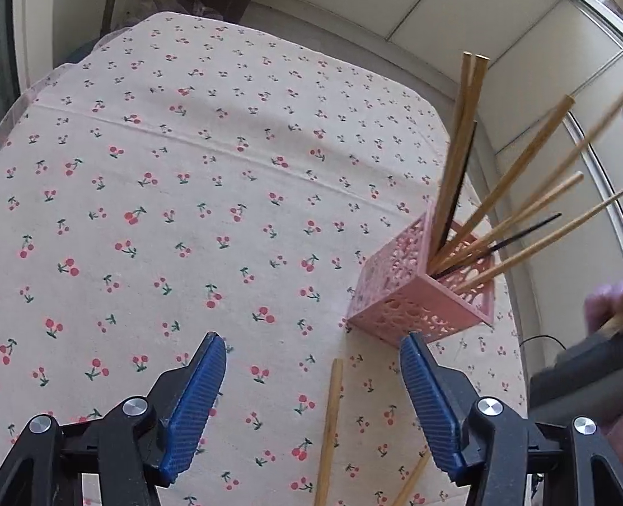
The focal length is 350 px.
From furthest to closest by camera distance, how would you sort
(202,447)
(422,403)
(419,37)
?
(419,37), (202,447), (422,403)

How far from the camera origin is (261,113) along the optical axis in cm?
34.0

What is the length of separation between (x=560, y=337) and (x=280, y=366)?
796mm

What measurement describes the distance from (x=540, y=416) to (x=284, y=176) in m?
0.287

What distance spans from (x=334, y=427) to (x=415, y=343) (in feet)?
0.558

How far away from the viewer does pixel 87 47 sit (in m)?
0.499

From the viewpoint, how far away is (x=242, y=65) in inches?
14.37

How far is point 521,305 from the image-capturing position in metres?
0.833

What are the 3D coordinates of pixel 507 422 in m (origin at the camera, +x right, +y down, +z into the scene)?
(0.047, 0.041, 0.066)

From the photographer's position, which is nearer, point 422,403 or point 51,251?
point 422,403

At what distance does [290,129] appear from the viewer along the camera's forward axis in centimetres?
34.9

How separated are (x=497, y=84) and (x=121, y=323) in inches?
53.28

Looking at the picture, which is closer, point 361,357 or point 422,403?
point 422,403

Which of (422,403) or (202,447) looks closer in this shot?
(422,403)

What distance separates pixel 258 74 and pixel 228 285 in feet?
0.860

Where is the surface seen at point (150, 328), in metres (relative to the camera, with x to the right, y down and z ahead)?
(-0.111, 0.052, 0.215)

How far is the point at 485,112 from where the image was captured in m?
1.098

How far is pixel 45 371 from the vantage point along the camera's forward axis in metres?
0.167

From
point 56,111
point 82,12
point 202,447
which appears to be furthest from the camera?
point 82,12

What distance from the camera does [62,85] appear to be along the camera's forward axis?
9.92 inches

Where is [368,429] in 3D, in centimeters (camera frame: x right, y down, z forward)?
(4.6, 14.4, 25.5)

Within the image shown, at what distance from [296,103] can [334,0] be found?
87.4cm

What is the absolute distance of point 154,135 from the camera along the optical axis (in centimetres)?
28.0
